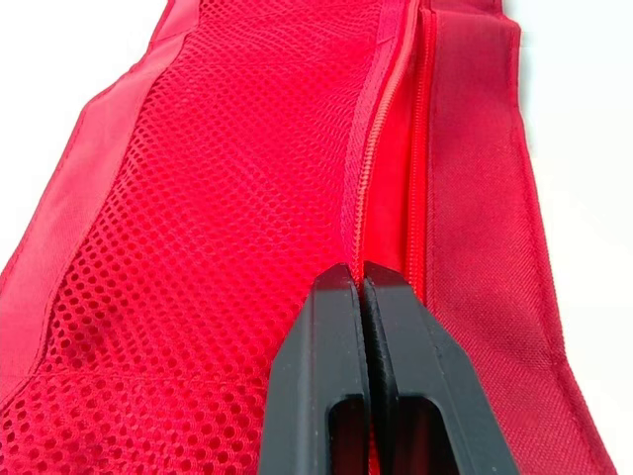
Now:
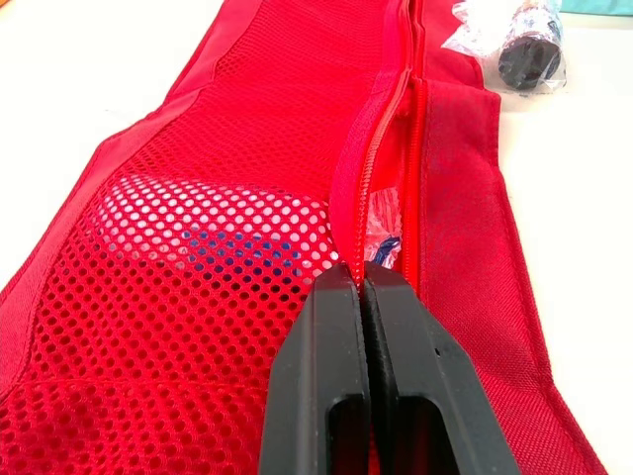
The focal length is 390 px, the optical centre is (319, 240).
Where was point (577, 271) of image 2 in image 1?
[608, 226]
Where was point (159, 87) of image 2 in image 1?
[139, 35]
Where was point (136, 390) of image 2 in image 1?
[143, 386]
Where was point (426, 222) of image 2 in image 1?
[439, 179]
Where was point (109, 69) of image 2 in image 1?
[82, 17]
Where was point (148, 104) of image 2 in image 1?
[129, 57]
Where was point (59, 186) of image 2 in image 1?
[46, 160]
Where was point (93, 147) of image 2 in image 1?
[76, 113]
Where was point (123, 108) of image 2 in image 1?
[102, 63]
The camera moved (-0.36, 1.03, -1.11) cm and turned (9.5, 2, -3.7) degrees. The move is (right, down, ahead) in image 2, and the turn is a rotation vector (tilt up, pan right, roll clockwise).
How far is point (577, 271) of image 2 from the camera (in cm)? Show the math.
Match in image 1: (608, 226)
Lens distortion: small
With the camera's turn undone = (608, 226) rotated by (-9.5, -2, 3.7) degrees = (589, 309)
Shift in y = 309 - 271 = 38 px
Pixels from centre = 309 - 240 = 69 px
Depth = (focal length * move down - pixels from centre * move ahead) / shift = (390 * 1.03 - 69 * (-1.11)) / 38 = (401.7 - (-76.59)) / 38 = 478.29 / 38 = 12.6 cm
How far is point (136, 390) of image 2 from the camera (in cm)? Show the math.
Match in image 1: (143, 386)
Lens distortion: small
With the camera's turn undone = (143, 386) rotated by (-9.5, -2, 3.7) degrees = (99, 455)
Shift in y = 455 - 390 = 65 px
Pixels from centre = 455 - 240 = 215 px
Depth = (focal length * move down - pixels from centre * move ahead) / shift = (390 * 1.03 - 215 * (-1.11)) / 65 = (401.7 - (-238.65)) / 65 = 640.35 / 65 = 9.9 cm
